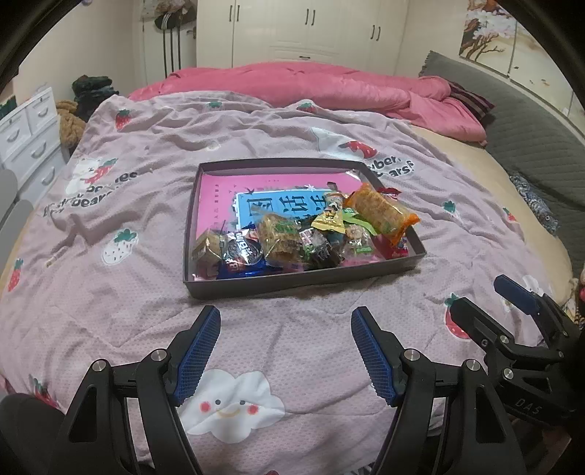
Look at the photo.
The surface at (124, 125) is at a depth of 439 mm.
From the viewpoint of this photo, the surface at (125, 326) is 188 mm away.
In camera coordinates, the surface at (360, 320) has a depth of 104 mm.
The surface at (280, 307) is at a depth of 235 mm.
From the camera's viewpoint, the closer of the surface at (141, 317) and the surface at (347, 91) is the surface at (141, 317).
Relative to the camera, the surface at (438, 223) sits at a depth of 351 mm.
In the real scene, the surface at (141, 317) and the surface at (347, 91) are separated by 914 mm, point to point.
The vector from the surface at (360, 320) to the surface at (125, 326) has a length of 233 mm.
